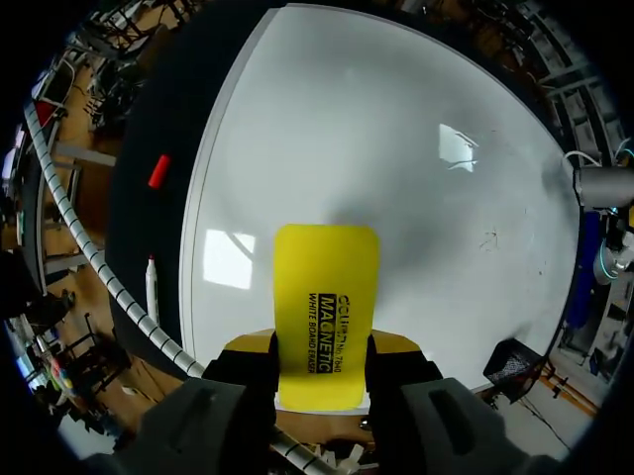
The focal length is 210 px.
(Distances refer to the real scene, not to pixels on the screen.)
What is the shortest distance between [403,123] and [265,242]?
191 mm

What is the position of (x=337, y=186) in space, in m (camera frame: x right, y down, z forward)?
(0.014, -0.052, 0.189)

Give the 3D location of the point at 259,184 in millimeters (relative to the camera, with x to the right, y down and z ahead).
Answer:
(-59, -54, 184)

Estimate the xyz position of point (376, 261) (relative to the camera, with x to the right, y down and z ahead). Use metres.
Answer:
(0.024, 0.009, 0.090)

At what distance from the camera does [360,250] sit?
89mm

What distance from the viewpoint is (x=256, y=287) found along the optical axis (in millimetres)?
194

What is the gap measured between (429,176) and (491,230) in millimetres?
121

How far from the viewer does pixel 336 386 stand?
3.44 inches

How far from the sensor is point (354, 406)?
0.087 meters

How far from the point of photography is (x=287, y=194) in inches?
7.37

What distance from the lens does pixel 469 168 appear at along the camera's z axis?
196 mm

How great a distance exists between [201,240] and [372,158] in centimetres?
18.9

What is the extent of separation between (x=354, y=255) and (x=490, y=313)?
0.288 meters

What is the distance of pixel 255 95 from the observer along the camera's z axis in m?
0.173

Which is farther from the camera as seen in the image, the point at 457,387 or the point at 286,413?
the point at 286,413

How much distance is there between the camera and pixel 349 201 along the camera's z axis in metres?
0.191

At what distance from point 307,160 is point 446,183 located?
152 mm

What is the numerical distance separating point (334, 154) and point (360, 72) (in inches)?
4.54

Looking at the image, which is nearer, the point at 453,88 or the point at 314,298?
the point at 314,298

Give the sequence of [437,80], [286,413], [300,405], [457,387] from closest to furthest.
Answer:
1. [457,387]
2. [300,405]
3. [437,80]
4. [286,413]

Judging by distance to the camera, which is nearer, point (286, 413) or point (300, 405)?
point (300, 405)

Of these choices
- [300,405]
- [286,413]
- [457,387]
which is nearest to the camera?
[457,387]

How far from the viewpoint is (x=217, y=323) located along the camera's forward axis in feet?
0.641
